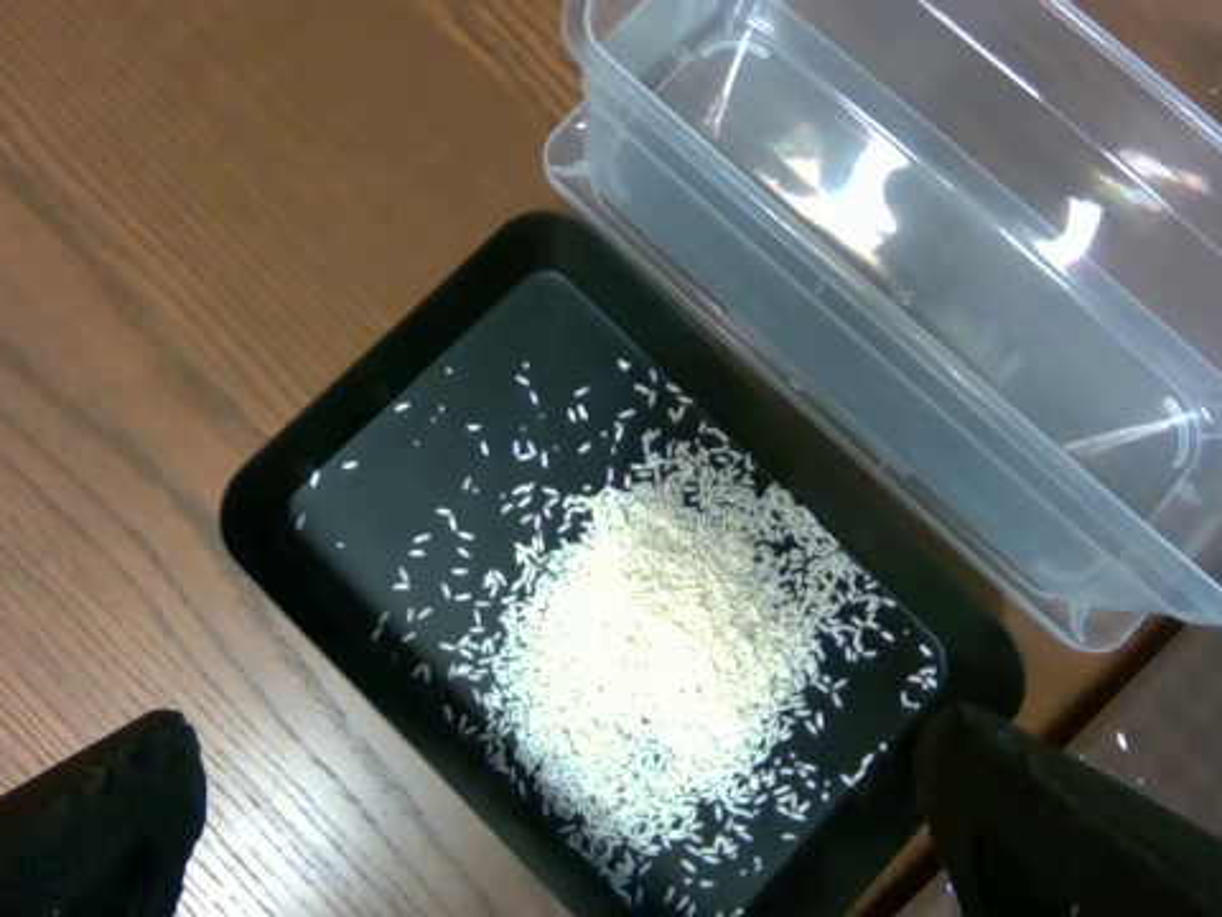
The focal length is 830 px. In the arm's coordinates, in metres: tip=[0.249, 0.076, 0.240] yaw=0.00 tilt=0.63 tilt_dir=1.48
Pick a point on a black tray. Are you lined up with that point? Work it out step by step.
Black tray: pixel (540, 314)
Where the gripper would land, going straight down: (515, 644)
Gap right in the picture: about 0.009 m
Gap up in the picture: about 0.140 m
Picture right, in the arm's axes = (cos(yaw), sin(yaw)) = (cos(0.00), sin(0.00)) = (1.000, 0.000)
Picture up, in the arm's axes = (-sin(yaw), cos(yaw)) = (0.000, 1.000)
Move = gap right * picture right + gap up * picture up = 0.009 * (1.000, 0.000) + 0.140 * (0.000, 1.000) = (0.009, 0.140) m
Target = tip + move = (0.249, 0.076) + (0.009, 0.140) = (0.258, 0.216) m
Distance to move = sqrt(0.009^2 + 0.140^2) = 0.140 m
Lined up (within 0.02 m)? 0.140 >= 0.02, so no
